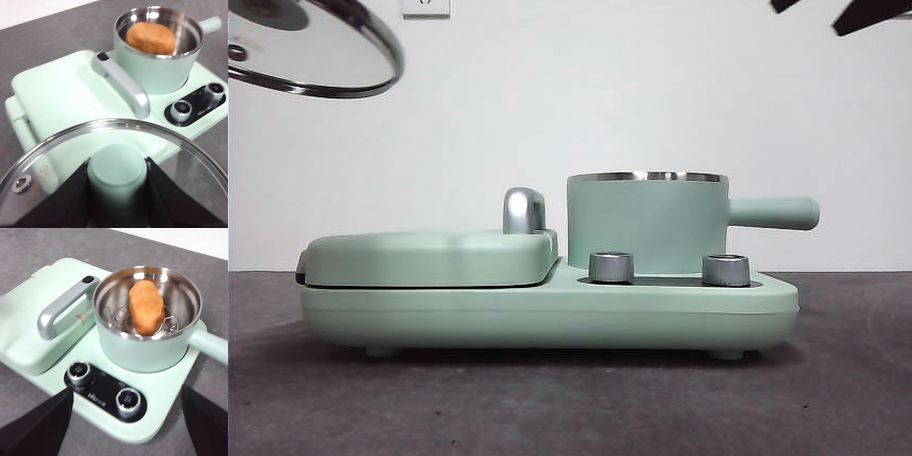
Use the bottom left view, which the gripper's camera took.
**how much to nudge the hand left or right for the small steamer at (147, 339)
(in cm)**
right by 2.5 cm

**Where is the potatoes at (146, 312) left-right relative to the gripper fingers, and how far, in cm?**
right by 2.7 cm

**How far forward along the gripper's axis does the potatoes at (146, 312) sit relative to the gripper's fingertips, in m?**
0.193 m

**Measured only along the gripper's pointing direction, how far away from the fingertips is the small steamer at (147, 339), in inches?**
5.6 in

